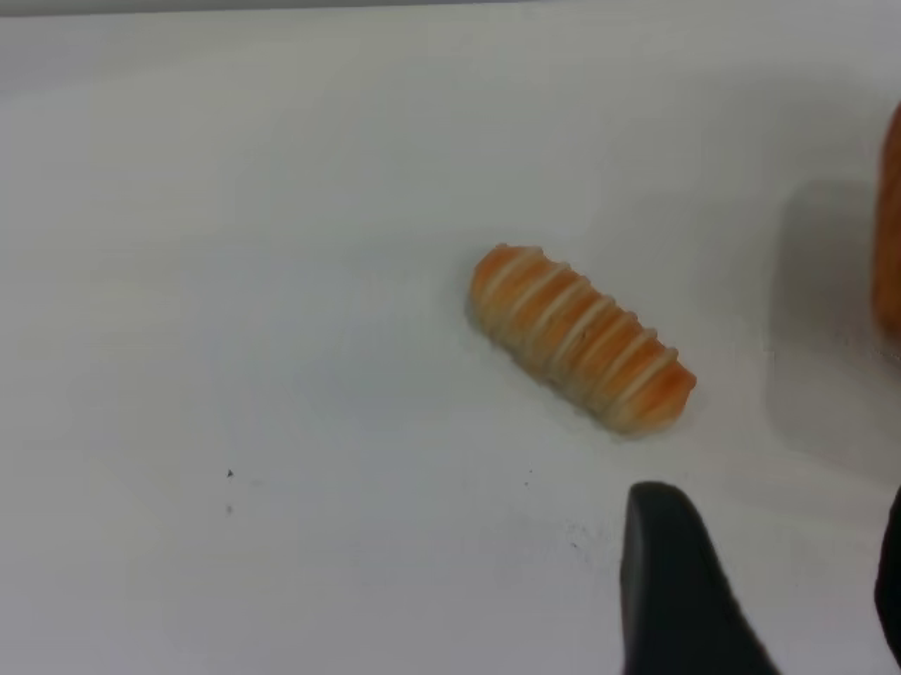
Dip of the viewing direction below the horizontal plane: 62°
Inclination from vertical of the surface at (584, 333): 81°
